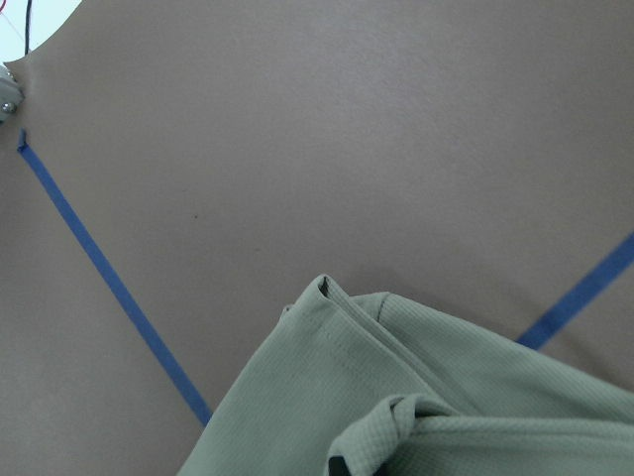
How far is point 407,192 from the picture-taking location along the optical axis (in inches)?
10.05

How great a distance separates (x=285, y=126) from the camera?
0.29 meters

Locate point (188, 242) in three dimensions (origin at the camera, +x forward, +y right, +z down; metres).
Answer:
(0.297, -0.084, 0.004)

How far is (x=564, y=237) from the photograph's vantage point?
225 millimetres

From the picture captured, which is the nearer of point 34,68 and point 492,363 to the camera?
point 492,363

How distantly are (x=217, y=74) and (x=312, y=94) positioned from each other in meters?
0.07

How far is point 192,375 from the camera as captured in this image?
280mm

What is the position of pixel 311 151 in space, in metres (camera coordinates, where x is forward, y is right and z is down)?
(0.279, -0.004, -0.052)

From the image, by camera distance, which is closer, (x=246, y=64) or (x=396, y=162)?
(x=396, y=162)

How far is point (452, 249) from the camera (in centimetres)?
24.1

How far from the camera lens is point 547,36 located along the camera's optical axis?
0.25m

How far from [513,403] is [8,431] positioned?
332mm

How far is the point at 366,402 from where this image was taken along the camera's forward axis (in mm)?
241

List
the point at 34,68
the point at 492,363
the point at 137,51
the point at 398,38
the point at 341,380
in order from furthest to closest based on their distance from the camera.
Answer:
the point at 34,68
the point at 137,51
the point at 398,38
the point at 341,380
the point at 492,363

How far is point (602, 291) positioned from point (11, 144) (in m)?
0.42

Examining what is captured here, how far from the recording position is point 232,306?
0.916 ft

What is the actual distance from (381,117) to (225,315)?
0.496ft

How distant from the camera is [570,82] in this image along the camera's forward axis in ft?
0.78

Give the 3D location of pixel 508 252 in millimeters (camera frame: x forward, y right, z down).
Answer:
(233, 97, 8)

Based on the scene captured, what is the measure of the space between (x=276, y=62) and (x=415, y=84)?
93 millimetres

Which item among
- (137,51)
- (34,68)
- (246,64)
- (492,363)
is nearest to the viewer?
(492,363)

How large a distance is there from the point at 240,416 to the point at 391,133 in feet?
0.61

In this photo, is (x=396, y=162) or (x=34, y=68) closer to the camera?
(x=396, y=162)
